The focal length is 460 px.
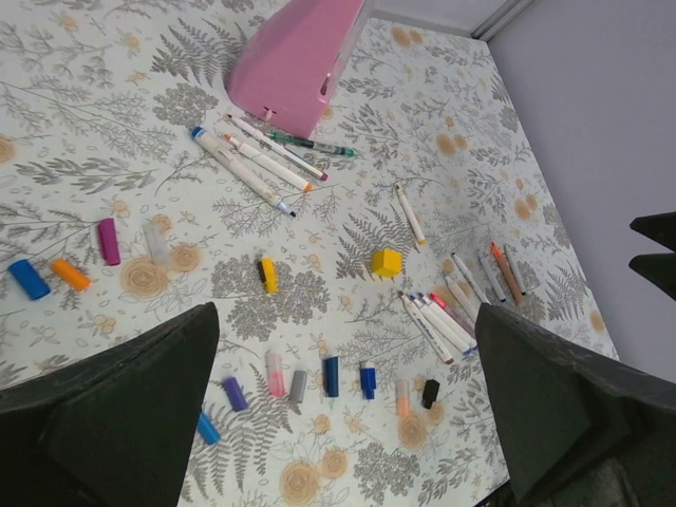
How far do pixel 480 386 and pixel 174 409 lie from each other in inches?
21.26

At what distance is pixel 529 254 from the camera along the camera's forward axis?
2.419 feet

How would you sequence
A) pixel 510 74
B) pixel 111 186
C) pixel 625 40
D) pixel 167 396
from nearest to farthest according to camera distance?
pixel 167 396 < pixel 111 186 < pixel 625 40 < pixel 510 74

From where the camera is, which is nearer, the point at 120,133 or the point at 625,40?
the point at 120,133

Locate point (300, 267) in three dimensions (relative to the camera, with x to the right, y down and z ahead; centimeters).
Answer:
(-4.1, 1.6, 50.4)

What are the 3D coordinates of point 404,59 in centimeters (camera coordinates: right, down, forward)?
(10.8, -31.5, 73.6)

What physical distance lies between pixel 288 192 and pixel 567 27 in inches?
24.80

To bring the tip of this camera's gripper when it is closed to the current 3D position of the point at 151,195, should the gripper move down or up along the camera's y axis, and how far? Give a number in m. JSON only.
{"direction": "up", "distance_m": 0.076}

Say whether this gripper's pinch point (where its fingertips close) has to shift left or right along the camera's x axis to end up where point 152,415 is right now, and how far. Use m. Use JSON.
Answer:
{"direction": "left", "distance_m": 0.044}

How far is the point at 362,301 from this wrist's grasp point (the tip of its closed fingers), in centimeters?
38.6

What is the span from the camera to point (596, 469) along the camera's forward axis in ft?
0.247

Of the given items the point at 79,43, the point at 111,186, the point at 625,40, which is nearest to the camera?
the point at 111,186

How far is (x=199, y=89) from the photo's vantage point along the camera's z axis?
514 millimetres

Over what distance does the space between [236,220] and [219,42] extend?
231 mm

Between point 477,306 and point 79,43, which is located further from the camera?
point 477,306

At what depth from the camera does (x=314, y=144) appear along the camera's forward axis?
565mm

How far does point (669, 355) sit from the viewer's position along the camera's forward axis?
73.6cm

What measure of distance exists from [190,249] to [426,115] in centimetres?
44.6

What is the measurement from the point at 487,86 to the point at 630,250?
1.290 ft

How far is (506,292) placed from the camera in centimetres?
67.5

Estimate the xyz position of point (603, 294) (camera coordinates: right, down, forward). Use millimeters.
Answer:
(486, 74, 807)

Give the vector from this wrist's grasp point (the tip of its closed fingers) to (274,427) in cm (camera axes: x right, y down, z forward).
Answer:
(-6.4, 14.5, 28.2)

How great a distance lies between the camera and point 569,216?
83.6 cm

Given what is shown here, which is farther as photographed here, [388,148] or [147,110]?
[388,148]

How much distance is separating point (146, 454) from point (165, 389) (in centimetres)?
1.5

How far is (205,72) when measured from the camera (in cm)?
52.7

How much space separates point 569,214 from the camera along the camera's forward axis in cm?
83.6
